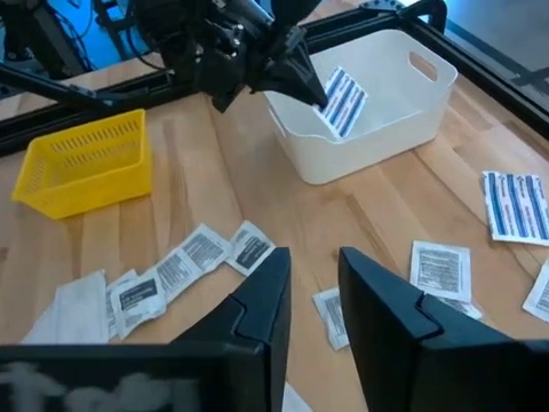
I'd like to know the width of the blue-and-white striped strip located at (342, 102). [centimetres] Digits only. 3.9
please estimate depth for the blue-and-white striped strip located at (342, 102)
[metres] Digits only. 0.421
